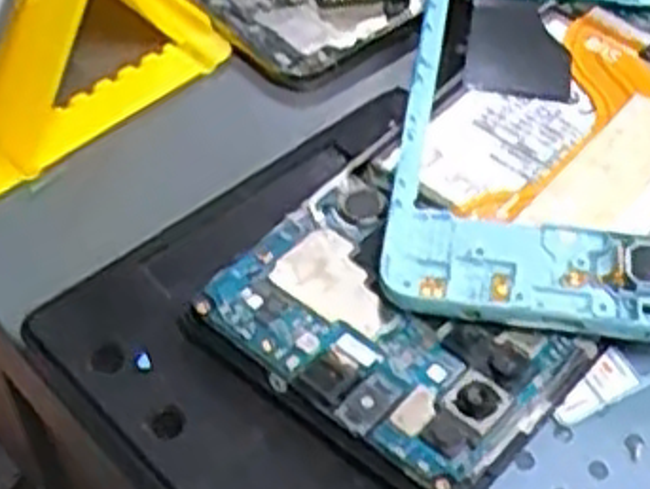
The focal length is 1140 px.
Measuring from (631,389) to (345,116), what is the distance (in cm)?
9.7

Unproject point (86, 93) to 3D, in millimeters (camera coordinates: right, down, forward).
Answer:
(-59, -37, 289)

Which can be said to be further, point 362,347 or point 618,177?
point 618,177

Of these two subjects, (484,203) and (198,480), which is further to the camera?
(484,203)

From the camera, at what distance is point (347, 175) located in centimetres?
24.9

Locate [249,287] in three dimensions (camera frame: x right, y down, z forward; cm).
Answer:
(-1.5, 0.9, 22.9)

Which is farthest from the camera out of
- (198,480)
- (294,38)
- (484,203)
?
(294,38)

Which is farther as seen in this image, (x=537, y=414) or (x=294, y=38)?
(x=294, y=38)

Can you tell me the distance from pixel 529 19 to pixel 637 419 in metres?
0.111

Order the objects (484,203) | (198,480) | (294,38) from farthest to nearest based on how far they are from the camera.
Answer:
(294,38) → (484,203) → (198,480)

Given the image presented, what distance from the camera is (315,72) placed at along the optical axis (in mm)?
301

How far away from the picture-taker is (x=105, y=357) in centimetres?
23.2

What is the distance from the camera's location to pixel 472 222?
0.779ft

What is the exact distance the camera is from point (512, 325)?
221mm

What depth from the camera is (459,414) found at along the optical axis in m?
0.211

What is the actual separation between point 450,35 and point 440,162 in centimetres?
4.4

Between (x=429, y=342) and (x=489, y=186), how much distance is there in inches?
1.63

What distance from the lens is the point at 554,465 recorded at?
212mm

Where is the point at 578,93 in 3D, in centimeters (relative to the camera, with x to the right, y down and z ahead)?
(5.9, -3.5, 26.3)

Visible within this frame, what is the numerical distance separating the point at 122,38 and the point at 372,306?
0.355 feet

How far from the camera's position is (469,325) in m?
0.223

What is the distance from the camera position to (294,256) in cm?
23.3
